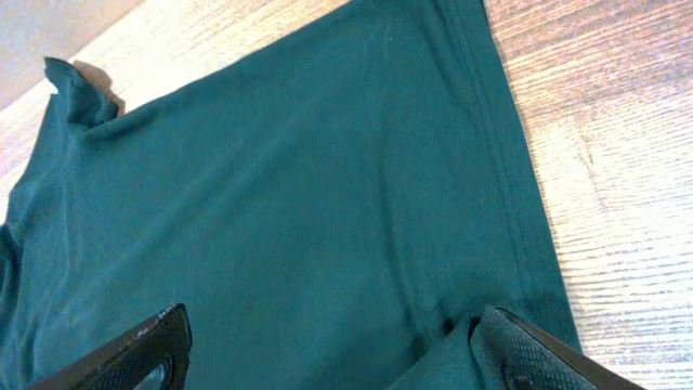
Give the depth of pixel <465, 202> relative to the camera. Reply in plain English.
Pixel <465, 202> appears at a camera distance of 20.8 cm.
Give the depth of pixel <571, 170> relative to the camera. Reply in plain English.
Pixel <571, 170> appears at a camera distance of 18.8 cm.
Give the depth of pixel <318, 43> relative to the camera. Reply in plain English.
Pixel <318, 43> appears at a camera distance of 27.1 cm.
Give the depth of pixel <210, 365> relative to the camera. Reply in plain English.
Pixel <210, 365> appears at a camera distance of 26.8 cm.
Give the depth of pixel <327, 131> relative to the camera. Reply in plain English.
Pixel <327, 131> appears at a camera distance of 25.5 cm.
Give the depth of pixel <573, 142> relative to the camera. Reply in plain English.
Pixel <573, 142> appears at a camera distance of 19.0 cm.
